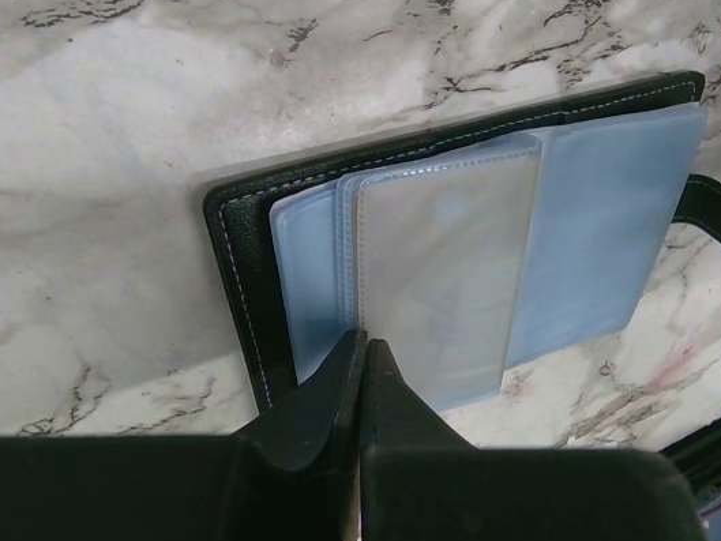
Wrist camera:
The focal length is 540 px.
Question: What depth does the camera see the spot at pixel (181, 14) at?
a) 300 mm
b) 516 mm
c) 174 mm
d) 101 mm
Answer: d)

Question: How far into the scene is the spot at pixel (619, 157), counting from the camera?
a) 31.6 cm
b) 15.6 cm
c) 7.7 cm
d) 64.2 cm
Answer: b)

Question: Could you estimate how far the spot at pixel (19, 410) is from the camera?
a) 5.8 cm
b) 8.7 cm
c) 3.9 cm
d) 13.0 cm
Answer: d)

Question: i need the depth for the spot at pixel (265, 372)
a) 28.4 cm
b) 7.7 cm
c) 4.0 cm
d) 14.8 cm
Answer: d)

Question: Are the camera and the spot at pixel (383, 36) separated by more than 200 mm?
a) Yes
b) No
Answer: b)

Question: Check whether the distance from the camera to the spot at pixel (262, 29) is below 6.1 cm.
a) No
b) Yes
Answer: a)

